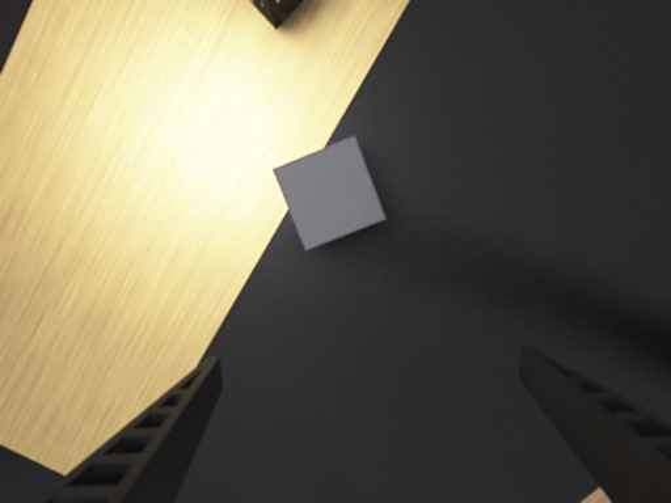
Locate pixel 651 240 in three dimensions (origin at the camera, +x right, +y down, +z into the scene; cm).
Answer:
(22.6, -0.8, 27.2)

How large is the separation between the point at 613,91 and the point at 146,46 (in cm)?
30.9

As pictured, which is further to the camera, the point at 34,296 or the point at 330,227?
the point at 34,296

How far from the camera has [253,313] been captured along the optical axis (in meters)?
0.275

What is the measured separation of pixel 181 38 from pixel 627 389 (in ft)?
1.330

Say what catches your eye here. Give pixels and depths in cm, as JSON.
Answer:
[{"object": "cube", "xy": [329, 193], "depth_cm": 21.2}]

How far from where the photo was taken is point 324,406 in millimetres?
288

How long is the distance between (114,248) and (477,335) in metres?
0.268

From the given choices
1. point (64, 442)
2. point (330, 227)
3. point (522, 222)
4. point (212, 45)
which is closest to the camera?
point (330, 227)

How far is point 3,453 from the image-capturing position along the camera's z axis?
290 millimetres

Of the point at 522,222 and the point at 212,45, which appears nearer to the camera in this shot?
the point at 212,45

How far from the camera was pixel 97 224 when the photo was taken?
0.262 metres

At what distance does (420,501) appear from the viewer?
304 mm

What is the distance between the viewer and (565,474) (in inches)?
11.90

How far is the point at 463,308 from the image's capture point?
278mm

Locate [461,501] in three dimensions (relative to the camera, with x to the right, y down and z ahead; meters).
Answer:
(0.101, 0.200, 0.304)

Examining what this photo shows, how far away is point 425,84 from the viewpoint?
251 millimetres

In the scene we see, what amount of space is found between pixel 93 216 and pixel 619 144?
364 mm
